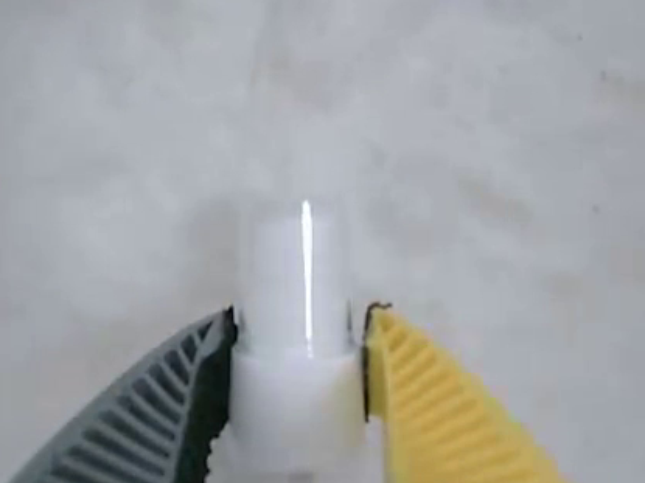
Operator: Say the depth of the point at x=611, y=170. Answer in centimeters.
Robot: 13.0
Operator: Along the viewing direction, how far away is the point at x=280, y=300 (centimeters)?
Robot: 12.0
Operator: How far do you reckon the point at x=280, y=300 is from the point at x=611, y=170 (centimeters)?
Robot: 6.6
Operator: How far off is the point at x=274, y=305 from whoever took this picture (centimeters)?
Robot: 12.0
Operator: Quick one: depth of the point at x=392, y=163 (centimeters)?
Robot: 13.8
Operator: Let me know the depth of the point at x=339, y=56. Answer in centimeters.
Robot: 13.7
